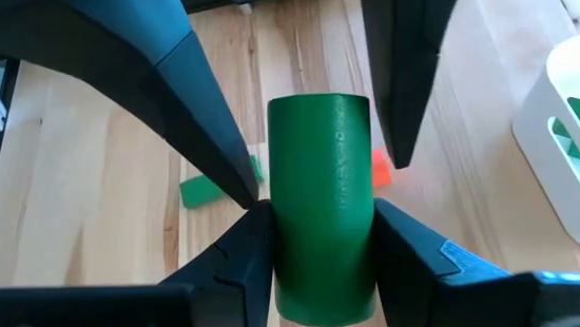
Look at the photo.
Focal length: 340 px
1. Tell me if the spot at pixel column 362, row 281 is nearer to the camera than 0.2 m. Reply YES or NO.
YES.
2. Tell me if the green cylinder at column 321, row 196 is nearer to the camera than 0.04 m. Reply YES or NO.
NO.
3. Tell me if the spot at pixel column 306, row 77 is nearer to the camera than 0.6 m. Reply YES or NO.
YES.
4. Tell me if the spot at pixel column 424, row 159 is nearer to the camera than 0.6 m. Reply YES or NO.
YES.
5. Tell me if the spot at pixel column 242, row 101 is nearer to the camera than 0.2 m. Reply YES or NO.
NO.
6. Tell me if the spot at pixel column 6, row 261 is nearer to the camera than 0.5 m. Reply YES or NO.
YES.
